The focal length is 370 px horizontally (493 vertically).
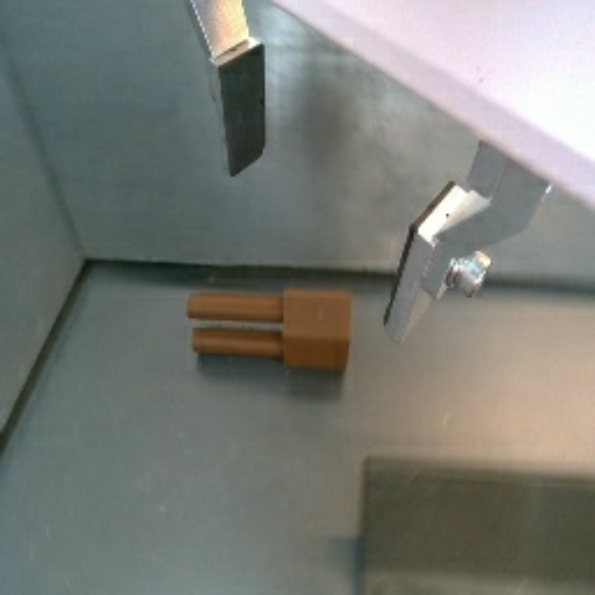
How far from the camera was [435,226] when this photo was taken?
0.347ft

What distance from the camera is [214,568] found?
0.586ft

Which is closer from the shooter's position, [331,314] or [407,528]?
[407,528]

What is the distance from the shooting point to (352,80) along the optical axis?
0.26m

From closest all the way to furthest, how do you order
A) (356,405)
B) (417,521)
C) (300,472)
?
1. (417,521)
2. (300,472)
3. (356,405)

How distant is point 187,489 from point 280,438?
55 millimetres

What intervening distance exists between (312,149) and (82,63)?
0.18 metres

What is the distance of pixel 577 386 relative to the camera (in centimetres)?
22.7

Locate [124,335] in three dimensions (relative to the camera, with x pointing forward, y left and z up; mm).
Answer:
(252, 116, -19)

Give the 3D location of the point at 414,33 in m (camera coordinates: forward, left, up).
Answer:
(0.070, -0.024, 0.039)

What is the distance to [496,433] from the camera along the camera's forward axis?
0.697 ft

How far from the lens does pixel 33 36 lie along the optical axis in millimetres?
273

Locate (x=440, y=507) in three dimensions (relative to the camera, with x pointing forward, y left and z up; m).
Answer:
(0.166, -0.069, -0.072)

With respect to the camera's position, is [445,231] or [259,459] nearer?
[445,231]

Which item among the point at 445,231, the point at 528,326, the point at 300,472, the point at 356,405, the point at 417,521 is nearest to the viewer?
the point at 445,231

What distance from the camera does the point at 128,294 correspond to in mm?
272

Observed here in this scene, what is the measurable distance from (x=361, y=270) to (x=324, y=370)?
2.65 inches

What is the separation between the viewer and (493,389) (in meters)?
0.23

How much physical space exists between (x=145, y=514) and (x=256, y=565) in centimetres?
6.3

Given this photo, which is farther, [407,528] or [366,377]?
[366,377]

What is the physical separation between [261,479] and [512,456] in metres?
0.14

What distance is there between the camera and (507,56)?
63 millimetres

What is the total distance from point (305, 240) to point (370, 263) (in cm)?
4.9
